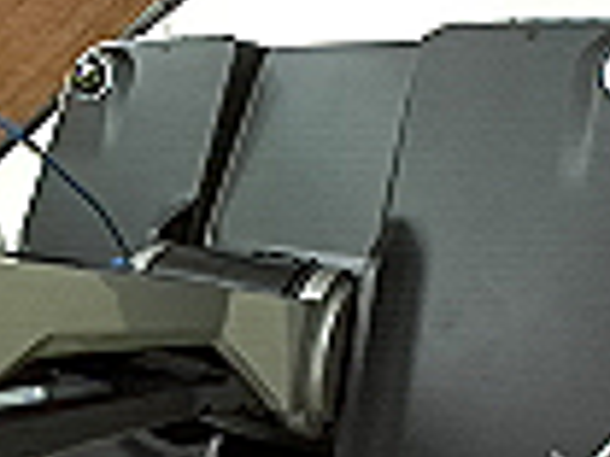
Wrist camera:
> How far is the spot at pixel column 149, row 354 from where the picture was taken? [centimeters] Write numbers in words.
thirty-one centimetres
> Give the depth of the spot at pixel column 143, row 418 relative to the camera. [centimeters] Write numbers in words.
twenty-five centimetres
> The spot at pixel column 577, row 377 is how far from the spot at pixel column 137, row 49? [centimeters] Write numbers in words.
fifty-four centimetres
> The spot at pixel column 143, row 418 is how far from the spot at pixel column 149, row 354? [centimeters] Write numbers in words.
six centimetres
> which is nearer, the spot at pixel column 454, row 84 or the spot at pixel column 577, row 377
the spot at pixel column 577, row 377
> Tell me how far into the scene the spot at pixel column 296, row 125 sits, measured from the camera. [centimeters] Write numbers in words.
fifty-four centimetres
